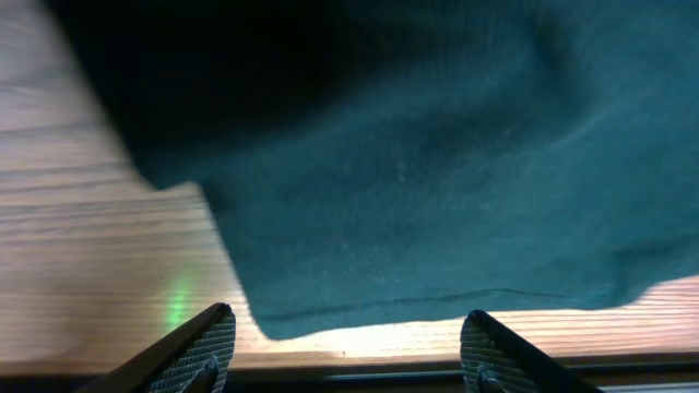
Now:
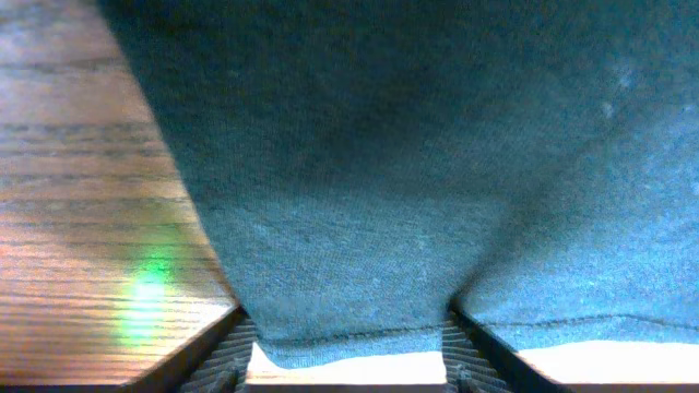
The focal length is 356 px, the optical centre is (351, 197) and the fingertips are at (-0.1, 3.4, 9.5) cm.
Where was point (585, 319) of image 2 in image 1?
[473, 293]
